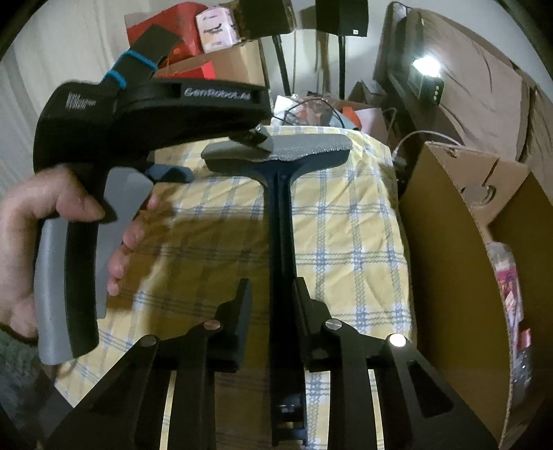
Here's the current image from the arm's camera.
Looking through the camera, the spot at (268, 71) is about 74.3 cm away.
The spot at (170, 270) is at a depth of 16.5 cm.
For the spot at (299, 241) versus the spot at (406, 141), the deeper object is the spot at (406, 141).
From where the picture was taken, the spot at (177, 305) is about 14.7 cm away.
